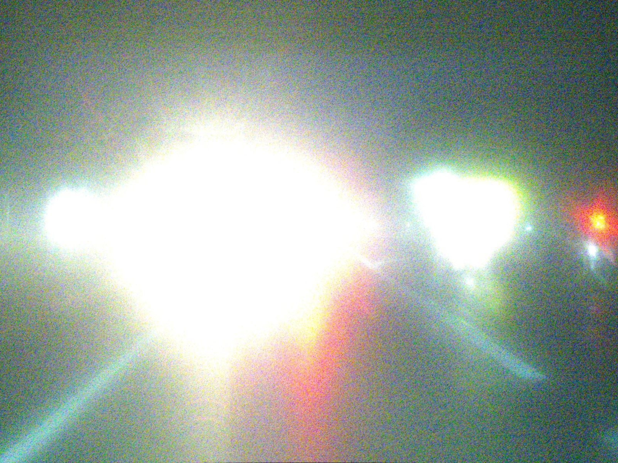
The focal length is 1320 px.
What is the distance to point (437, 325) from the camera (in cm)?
5793

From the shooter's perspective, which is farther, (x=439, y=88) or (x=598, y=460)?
(x=439, y=88)

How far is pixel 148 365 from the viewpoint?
42.9 feet

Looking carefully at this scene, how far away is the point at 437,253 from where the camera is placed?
174 ft

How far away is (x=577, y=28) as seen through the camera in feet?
82.0

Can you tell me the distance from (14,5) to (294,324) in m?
8.21

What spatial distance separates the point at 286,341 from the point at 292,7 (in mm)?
6044

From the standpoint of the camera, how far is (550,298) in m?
52.2

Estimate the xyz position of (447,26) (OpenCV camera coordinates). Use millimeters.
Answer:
(2690, -3948, 25623)

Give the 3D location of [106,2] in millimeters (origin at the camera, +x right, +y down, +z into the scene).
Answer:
(-3814, -4289, 24917)

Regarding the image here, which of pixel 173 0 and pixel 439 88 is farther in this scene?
pixel 439 88

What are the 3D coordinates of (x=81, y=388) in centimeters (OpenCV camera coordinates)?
(-175, 120, 1016)

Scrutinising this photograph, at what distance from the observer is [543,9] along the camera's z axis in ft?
74.3

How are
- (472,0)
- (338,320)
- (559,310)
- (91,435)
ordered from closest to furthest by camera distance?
(91,435) < (472,0) < (338,320) < (559,310)

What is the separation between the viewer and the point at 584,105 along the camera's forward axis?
56.8 m

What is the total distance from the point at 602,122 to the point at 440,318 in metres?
11.6

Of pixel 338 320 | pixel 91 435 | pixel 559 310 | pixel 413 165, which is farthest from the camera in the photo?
pixel 413 165

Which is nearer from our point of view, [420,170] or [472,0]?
[472,0]

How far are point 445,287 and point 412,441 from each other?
146 feet

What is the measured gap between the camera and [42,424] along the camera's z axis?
29.0 ft

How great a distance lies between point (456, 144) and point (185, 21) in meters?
31.8

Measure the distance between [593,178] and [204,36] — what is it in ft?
102

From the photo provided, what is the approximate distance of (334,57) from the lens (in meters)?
31.5
